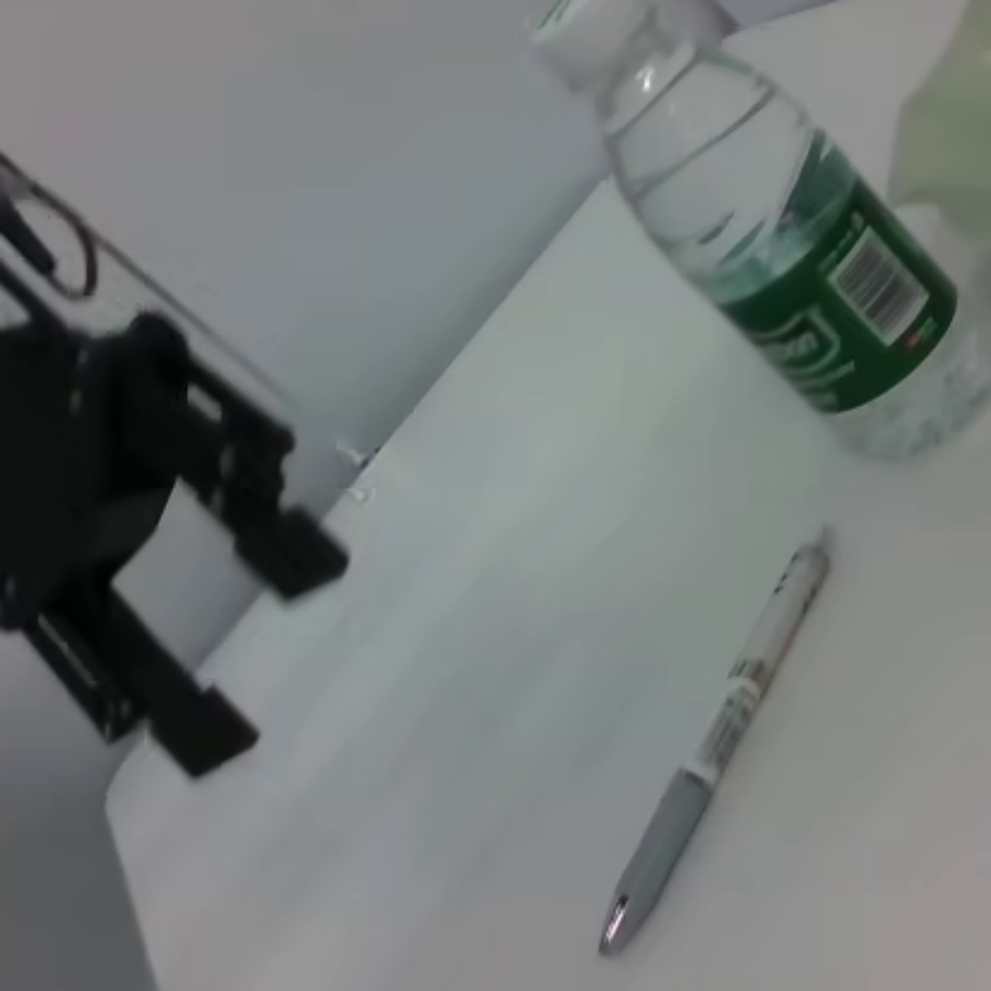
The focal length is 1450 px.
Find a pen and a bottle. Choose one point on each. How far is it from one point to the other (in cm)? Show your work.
Pen: pixel (722, 734), depth ≈ 43.2 cm
Bottle: pixel (794, 260), depth ≈ 42.8 cm
Offset in the image plane ≈ 14.2 cm
Depth offset = 43.2 - 42.8 = 0.4 cm
Straight-line distance = √(offset in the image plane² + depth offset²) = √(14.2² + 0.4²) = 14.2 cm
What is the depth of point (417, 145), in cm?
87.0
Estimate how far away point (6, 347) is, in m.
0.383
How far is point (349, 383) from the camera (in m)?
0.889
